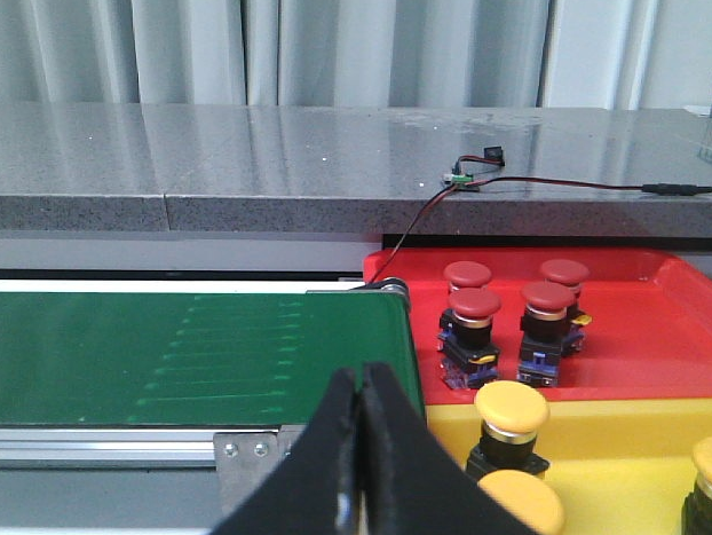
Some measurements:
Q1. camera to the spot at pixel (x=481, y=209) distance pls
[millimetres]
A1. 567 millimetres or so.

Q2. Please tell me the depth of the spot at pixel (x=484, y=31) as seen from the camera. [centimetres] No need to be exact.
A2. Estimated at 115 centimetres.

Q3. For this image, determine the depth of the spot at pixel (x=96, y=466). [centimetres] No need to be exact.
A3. 31 centimetres, roughly.

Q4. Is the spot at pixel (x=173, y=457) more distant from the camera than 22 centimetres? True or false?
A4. true

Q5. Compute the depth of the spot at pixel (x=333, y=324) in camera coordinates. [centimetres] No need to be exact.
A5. Somewhere near 39 centimetres.

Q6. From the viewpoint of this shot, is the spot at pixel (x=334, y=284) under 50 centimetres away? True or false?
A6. false

